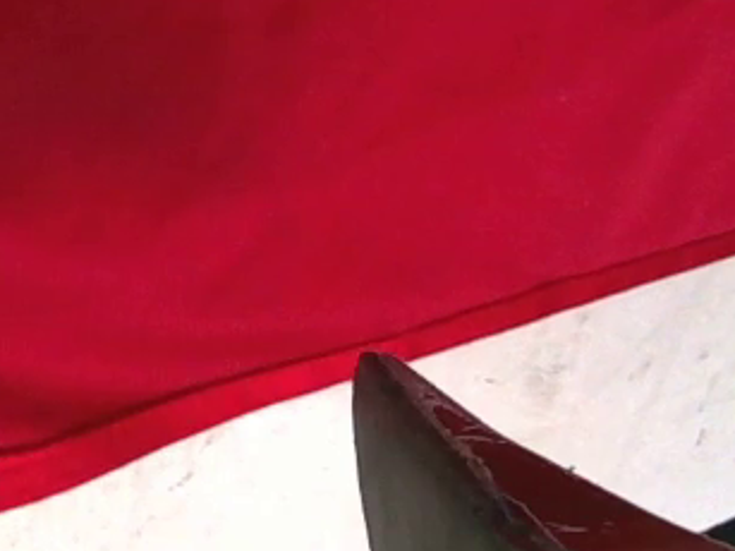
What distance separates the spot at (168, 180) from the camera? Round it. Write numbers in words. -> fifteen centimetres
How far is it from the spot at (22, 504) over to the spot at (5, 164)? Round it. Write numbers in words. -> six centimetres
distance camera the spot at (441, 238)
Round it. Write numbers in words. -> twenty centimetres
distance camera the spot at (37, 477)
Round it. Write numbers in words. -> seventeen centimetres
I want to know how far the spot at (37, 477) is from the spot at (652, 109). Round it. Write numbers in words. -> fourteen centimetres
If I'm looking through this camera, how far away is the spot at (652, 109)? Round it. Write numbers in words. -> twenty-two centimetres
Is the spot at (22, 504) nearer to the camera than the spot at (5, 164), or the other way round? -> the spot at (5, 164)
